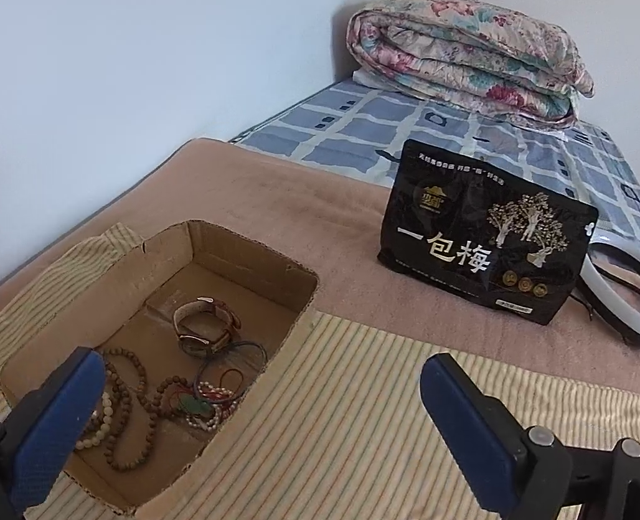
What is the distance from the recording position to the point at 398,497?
0.25 m

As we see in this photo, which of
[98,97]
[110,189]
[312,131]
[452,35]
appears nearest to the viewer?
[98,97]

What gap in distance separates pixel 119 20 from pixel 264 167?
1.066 ft

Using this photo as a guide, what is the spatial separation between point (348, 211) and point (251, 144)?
0.958 ft

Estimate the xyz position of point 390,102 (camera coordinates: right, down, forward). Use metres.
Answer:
(0.205, -0.424, 0.976)

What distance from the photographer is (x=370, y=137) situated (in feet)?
2.52

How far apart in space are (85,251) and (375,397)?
0.38 meters

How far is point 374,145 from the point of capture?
0.73 meters

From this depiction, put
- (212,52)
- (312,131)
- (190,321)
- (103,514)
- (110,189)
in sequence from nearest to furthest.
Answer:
(103,514), (190,321), (110,189), (212,52), (312,131)

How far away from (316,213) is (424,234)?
16.9 cm

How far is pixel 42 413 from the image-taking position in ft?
0.22

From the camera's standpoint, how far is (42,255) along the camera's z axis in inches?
15.87

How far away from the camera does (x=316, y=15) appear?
880 millimetres

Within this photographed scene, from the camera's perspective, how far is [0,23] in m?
0.25

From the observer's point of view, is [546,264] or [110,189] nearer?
[546,264]

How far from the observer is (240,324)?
33.9 centimetres

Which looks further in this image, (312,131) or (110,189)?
(312,131)

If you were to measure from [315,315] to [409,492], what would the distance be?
19.8 centimetres

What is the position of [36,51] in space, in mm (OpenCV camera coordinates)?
(-326, -248, 310)

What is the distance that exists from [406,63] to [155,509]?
1120mm

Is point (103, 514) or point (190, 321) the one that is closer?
point (103, 514)

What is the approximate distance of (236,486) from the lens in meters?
0.25

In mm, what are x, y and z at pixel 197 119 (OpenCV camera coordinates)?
(-217, -253, 633)
